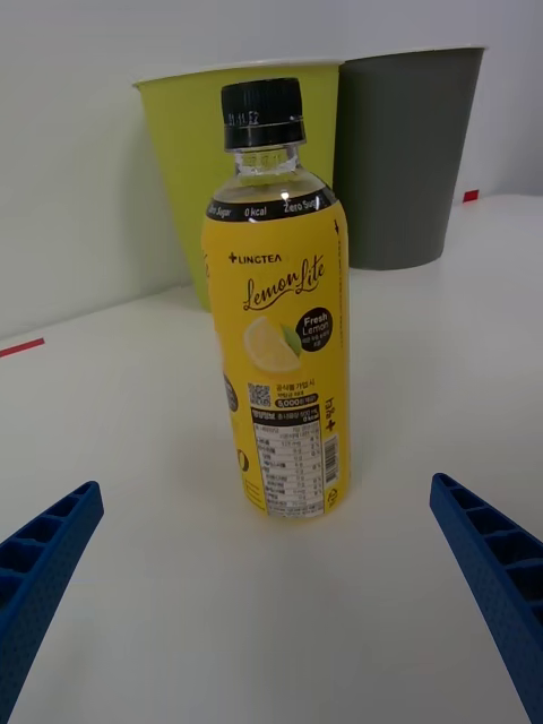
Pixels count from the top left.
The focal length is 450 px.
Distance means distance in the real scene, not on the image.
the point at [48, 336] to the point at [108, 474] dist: 0.265 meters
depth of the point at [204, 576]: 0.221 meters
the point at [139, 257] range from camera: 0.545 meters
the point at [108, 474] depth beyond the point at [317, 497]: 0.058 meters
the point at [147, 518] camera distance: 0.256 meters
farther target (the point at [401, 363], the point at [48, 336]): The point at [48, 336]
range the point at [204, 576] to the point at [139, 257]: 0.421 meters
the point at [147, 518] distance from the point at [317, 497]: 0.100 meters
